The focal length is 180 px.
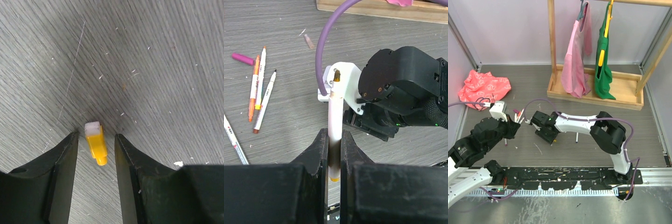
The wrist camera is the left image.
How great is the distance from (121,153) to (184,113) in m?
0.074

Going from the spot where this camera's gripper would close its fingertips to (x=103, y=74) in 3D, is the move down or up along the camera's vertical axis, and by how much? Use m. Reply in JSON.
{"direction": "up", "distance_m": 0.045}

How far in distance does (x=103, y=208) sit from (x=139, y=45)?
0.184 meters

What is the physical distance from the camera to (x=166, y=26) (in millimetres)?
111

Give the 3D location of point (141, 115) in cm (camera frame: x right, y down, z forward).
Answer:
(2.3, 0.3, 14.4)

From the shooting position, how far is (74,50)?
0.112 m

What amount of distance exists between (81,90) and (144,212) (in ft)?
0.289

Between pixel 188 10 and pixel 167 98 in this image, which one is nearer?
pixel 188 10

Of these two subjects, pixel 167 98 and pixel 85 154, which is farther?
pixel 85 154

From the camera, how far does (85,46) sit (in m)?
0.112

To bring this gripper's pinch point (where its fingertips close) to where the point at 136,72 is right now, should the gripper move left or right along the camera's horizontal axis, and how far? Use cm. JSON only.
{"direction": "right", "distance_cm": 3.0}

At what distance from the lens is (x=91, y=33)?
108mm

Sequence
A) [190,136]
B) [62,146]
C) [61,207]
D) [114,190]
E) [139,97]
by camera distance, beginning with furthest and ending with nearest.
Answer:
1. [114,190]
2. [190,136]
3. [139,97]
4. [62,146]
5. [61,207]

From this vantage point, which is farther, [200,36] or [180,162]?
[180,162]

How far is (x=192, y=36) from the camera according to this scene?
0.116m

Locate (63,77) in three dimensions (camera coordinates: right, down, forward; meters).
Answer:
(-0.032, -0.023, 0.121)

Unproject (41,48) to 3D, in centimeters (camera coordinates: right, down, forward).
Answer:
(-4.3, -3.9, 10.9)

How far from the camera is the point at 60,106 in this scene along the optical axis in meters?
0.133

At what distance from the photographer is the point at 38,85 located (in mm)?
122

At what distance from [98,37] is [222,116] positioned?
0.117m

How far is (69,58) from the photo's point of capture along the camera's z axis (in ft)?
0.375

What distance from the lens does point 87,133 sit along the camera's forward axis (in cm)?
13.6

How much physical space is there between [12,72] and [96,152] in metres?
0.083

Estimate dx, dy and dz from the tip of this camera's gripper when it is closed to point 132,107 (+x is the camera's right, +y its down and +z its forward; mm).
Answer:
(29, -23, -9)

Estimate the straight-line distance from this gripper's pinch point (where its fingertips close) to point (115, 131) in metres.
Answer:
0.017

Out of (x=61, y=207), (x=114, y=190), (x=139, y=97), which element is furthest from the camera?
(x=114, y=190)
